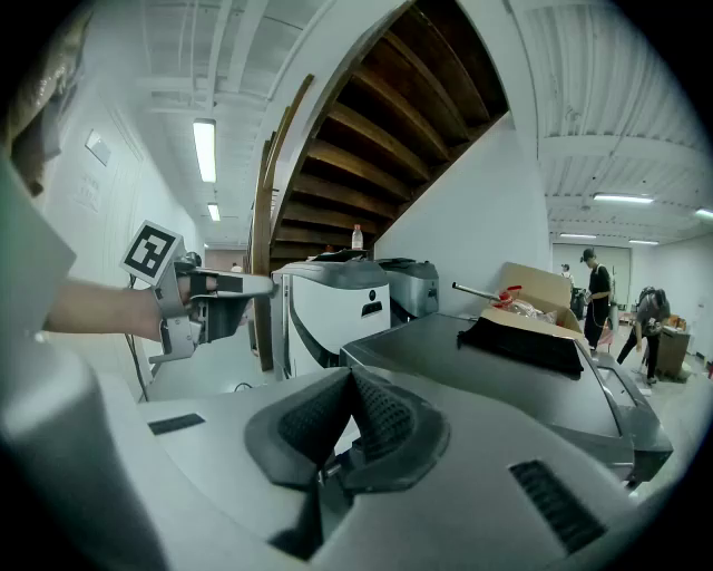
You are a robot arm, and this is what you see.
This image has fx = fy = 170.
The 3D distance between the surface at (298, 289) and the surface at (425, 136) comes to 142 centimeters.
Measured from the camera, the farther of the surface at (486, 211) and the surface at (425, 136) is the surface at (486, 211).
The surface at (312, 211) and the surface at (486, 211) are 154 centimeters apart.
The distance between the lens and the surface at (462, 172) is 123 centimeters.
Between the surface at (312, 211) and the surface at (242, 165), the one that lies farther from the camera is the surface at (242, 165).
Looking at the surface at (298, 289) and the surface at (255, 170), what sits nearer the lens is the surface at (298, 289).
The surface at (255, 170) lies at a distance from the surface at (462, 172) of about 279 centimeters.
